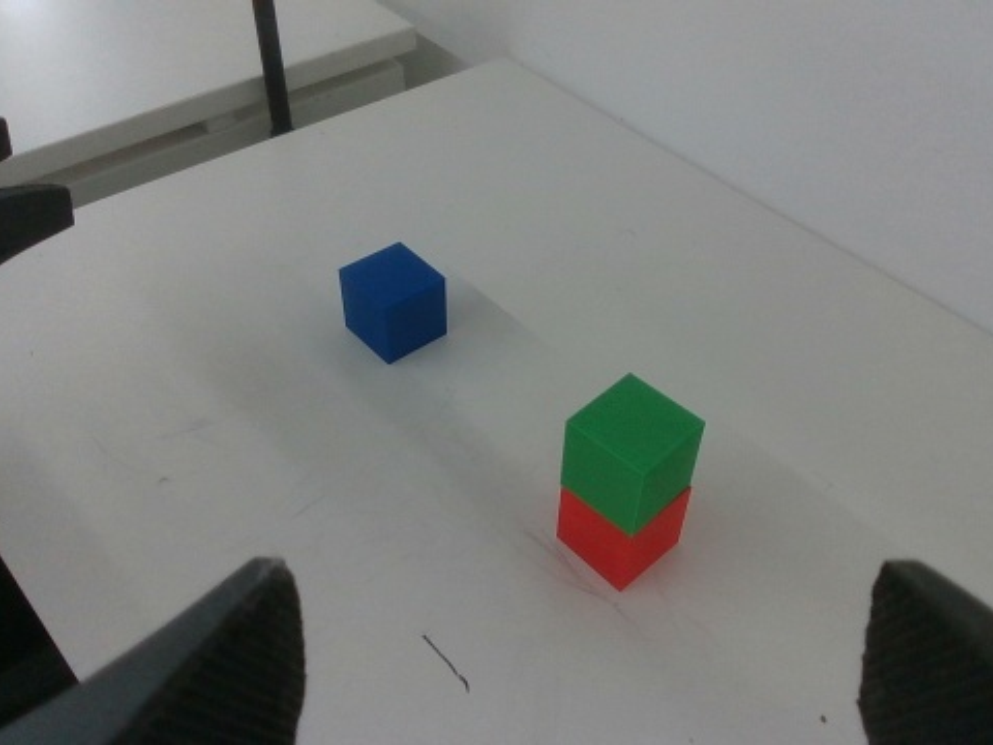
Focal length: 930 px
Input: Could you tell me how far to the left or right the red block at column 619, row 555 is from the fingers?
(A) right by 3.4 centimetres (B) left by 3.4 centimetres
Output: A
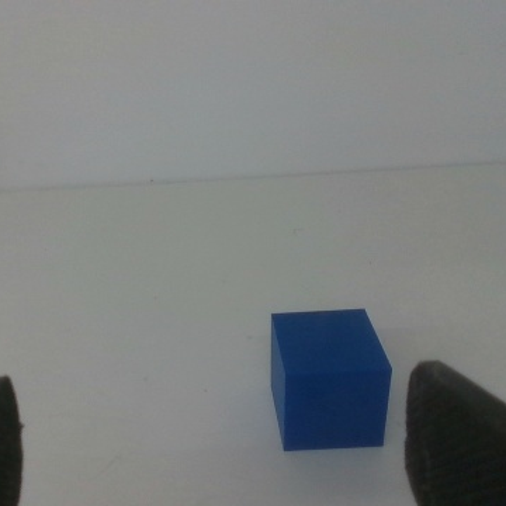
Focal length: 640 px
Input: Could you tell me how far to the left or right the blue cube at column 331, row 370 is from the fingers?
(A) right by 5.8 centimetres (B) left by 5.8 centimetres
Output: A
